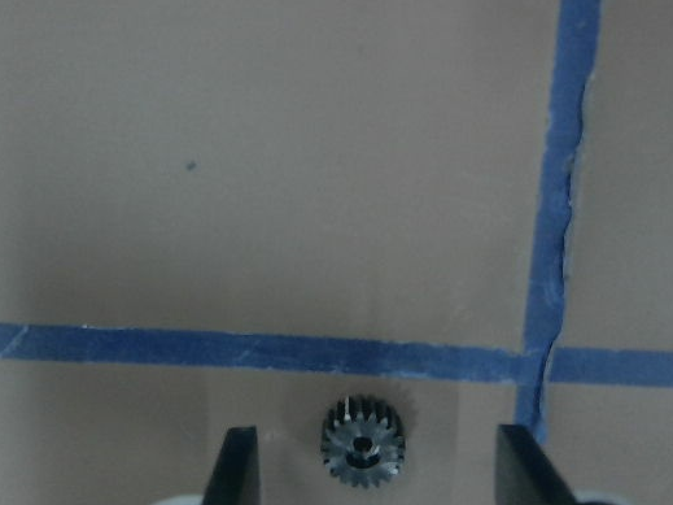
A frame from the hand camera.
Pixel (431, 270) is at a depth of 15.6 centimetres.
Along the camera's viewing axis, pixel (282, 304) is 15.9 centimetres out.
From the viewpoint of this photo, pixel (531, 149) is 14.9 centimetres away.
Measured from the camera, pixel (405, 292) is 15.8 centimetres away.
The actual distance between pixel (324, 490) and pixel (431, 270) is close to 6.9 centimetres.
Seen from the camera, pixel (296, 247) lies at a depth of 15.6 centimetres.
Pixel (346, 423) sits 15.7 centimetres from the camera.
